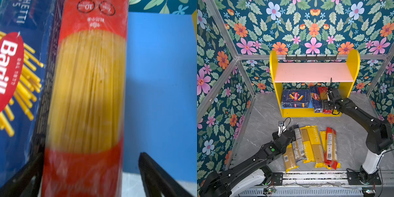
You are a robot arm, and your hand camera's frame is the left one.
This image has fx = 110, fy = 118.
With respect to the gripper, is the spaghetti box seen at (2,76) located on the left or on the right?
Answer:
Left
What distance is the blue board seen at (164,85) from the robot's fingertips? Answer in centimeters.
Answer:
10.9 cm
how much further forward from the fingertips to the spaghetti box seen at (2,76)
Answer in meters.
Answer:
0.033 m
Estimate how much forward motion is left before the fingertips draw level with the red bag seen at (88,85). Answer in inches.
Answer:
1.3 in
